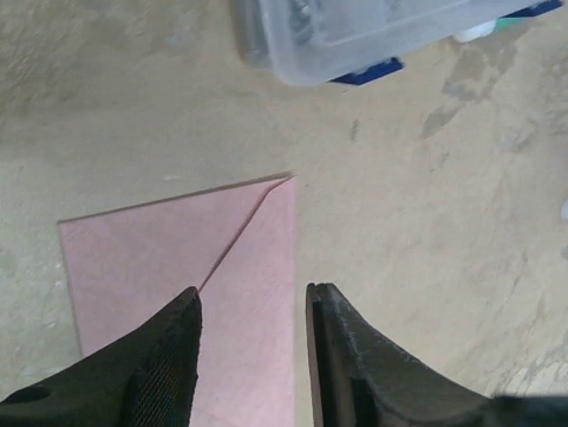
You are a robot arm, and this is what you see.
Q1. Quick one: is the envelope at (209, 239) leftward of the tool tip? Yes or no?
A1. yes

Q2. From the tips of the fingers, how far forward along the approach axis is the envelope at (209, 239)?
A2. around 66 mm

